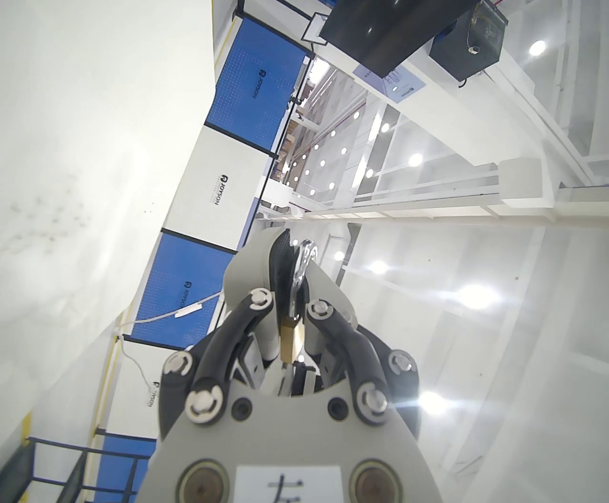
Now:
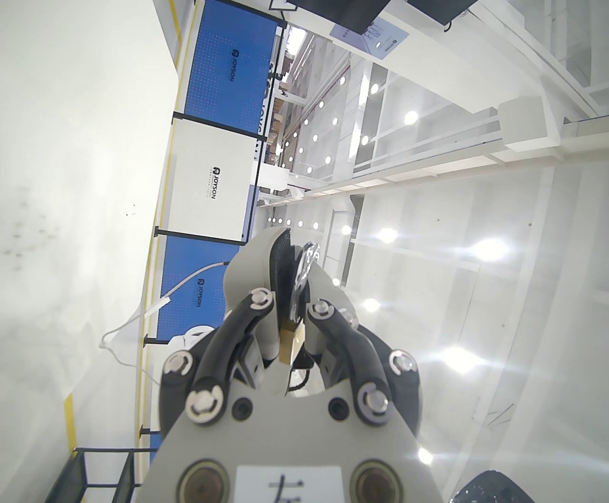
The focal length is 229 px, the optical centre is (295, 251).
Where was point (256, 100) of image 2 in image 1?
[274, 120]
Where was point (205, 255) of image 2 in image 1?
[197, 258]
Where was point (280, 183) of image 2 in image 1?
[282, 199]
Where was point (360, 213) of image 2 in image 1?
[355, 241]
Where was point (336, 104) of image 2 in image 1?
[347, 135]
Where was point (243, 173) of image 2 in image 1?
[250, 185]
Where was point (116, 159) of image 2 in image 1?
[151, 160]
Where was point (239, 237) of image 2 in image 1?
[234, 246]
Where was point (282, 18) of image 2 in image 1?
[311, 49]
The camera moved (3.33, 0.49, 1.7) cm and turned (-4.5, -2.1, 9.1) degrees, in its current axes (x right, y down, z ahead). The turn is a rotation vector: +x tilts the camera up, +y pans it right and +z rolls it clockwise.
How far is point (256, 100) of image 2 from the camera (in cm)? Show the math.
Match in image 1: (274, 120)
Lens distortion: small
With the camera's turn undone = (274, 120) rotated by (4.5, 2.1, -9.1) degrees = (259, 100)
Shift in x = 259 - 256 = 3 px, too small to triangulate
Estimated depth ~ 273.0 cm
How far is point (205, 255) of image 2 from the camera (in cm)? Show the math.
Match in image 1: (197, 258)
Lens distortion: small
With the camera's turn undone = (197, 258) rotated by (4.5, 2.1, -9.1) degrees = (208, 255)
Shift in x = 208 - 205 = 3 px, too small to triangulate
Estimated depth ~ 290.0 cm
